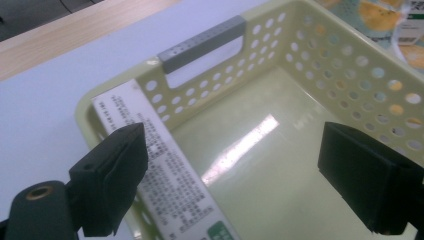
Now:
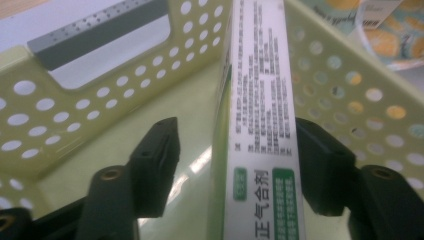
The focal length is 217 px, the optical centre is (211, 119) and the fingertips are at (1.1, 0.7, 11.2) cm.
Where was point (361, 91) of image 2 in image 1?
[400, 94]
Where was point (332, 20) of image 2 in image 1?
[371, 38]
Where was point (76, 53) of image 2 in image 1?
[183, 63]
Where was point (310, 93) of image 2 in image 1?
[354, 97]
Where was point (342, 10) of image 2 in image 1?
[379, 31]
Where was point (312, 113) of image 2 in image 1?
[355, 115]
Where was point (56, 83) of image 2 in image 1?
[167, 83]
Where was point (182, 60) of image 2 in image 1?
[245, 69]
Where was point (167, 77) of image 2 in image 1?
[231, 82]
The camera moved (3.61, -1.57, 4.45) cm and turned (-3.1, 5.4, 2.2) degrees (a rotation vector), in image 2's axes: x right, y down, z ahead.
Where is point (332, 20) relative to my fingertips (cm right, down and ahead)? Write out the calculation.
Same point in image 1: (371, 38)
Lens distortion: small, but the point shifts too little to triangulate reliably
Estimated depth ≈ 17.3 cm
Right of the camera ≈ 9.8 cm
Down from the camera ≈ -8.0 cm
Offset = (right, down, depth) - fingertips = (9.8, -8.0, 17.3) - (1.1, 0.7, 11.2) = (8.7, -8.7, 6.1) cm
Between the fingers? no
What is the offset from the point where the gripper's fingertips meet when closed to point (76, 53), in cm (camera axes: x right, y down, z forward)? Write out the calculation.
Same point in image 1: (183, 63)
Lens distortion: small
With the camera's turn undone = (183, 63) rotated by (3.1, -5.4, -2.2) degrees = (159, 51)
Parallax in x = 159 - 76 = 83 px
Pixels from centre = 159 - 211 = -52 px
Depth = (focal length · move right - pixels from centre · move ahead) / parallax = (217 · 3.61 - (-52) · 4.45) / 83 = (783.37 - (-231.4)) / 83 = 1014.77 / 83 = 12.2 cm
Right of the camera = (x - centre x) · depth / focal length = (76 - 211) · 12.2 / 217 = -7.6 cm
Down from the camera = (y - centre y) · depth / focal length = (53 - 119) · 12.2 / 217 = -3.7 cm
Offset = (right, down, depth) - fingertips = (-7.6, -3.7, 12.2) - (1.1, 0.7, 11.2) = (-8.7, -4.4, 1.0) cm
Between the fingers? no
